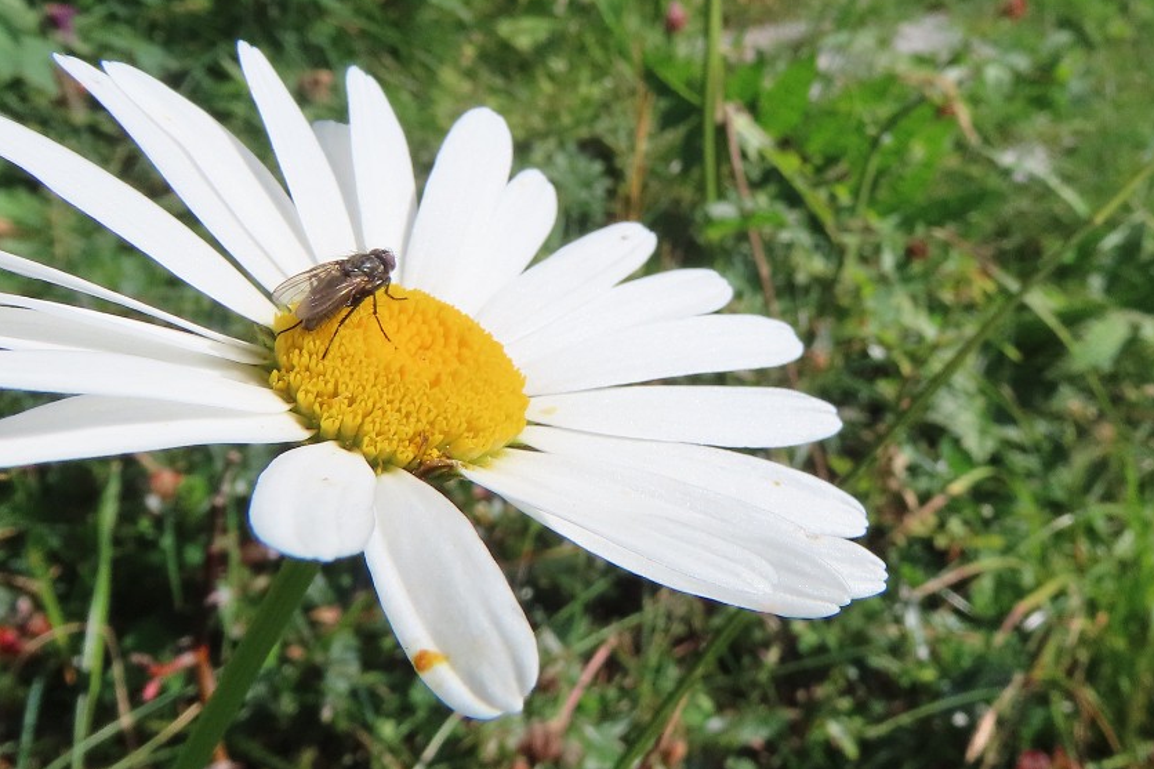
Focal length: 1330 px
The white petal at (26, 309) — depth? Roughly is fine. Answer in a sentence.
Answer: The camera is 6 cm from the white petal at (26, 309).
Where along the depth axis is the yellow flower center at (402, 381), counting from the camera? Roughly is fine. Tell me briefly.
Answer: Close to 7 cm.
